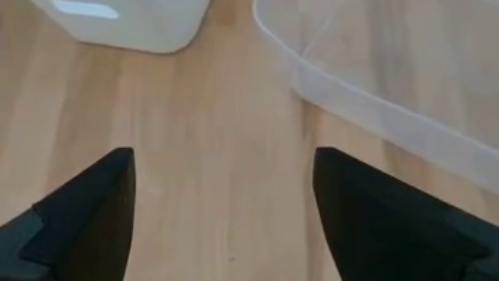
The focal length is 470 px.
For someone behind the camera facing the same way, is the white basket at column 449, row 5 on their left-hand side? No.
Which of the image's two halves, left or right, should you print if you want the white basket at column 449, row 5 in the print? Right.
